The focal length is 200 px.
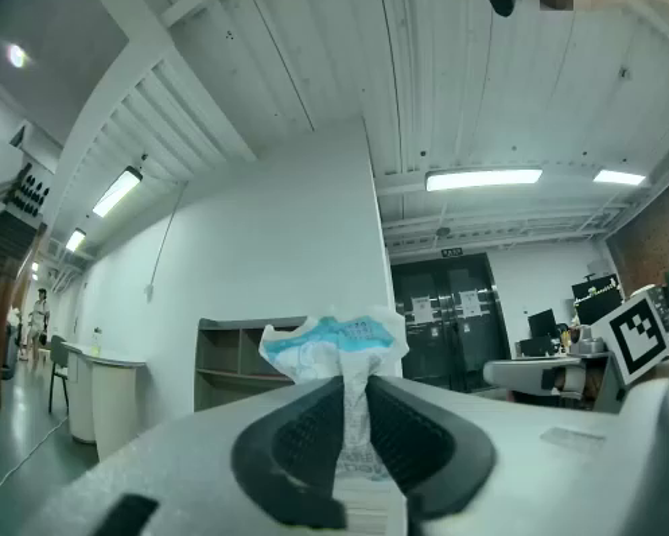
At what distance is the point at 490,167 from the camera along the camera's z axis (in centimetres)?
137.6

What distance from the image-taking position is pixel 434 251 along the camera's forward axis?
3007 millimetres

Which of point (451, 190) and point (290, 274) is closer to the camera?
point (290, 274)

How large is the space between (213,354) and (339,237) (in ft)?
3.097

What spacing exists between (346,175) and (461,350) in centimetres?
317.7

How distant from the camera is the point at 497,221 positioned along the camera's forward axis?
7.746 feet

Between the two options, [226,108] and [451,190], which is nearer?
[226,108]

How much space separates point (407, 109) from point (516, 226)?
2962 millimetres

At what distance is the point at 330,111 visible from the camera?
1.429 m

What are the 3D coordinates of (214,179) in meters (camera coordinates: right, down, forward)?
(-1.146, -0.849, 1.740)

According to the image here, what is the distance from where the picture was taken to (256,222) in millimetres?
1296

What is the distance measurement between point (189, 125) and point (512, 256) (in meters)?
4.949

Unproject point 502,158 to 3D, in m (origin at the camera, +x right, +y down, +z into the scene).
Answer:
(1.760, -1.211, 1.627)

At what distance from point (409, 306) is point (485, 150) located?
2548 mm

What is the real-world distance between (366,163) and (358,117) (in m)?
0.622

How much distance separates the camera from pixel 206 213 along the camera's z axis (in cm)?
154.6

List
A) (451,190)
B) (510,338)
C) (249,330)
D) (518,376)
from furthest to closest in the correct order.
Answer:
(510,338), (451,190), (249,330), (518,376)

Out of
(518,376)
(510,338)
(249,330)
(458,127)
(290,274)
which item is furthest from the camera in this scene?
(510,338)

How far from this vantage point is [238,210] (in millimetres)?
1409

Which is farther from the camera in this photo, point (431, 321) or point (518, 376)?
point (431, 321)

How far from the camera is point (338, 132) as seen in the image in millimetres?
1470

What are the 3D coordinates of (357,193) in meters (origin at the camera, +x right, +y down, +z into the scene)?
(0.130, -0.439, 1.151)

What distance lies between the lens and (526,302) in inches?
104.28
